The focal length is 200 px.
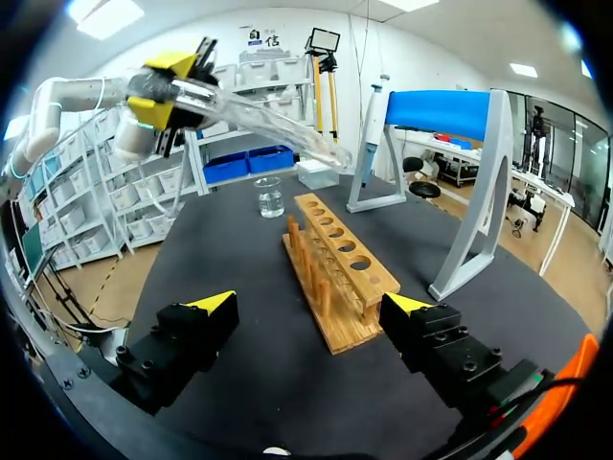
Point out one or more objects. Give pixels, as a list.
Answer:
- glass test tube (279, 126)

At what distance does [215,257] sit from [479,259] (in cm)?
48.1

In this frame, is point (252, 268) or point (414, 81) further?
point (414, 81)

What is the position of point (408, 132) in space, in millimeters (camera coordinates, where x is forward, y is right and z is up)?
(1948, 1117, 1037)

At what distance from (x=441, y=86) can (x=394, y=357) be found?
13.601 feet

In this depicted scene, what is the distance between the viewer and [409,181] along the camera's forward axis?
7.187 feet

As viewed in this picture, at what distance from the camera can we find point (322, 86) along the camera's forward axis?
6.577 ft

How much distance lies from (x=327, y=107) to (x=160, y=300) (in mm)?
2464

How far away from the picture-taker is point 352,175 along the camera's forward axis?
2.303ft

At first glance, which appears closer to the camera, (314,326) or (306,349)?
(306,349)

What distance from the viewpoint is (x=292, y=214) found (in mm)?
485

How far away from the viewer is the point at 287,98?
148.4 cm

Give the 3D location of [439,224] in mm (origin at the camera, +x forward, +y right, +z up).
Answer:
(378, 281, -2)

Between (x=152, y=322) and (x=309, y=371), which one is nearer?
(x=309, y=371)

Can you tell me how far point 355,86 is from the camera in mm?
2143

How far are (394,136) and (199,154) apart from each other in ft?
5.630

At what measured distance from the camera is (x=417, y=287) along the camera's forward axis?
0.812 ft

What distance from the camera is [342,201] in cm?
51.8
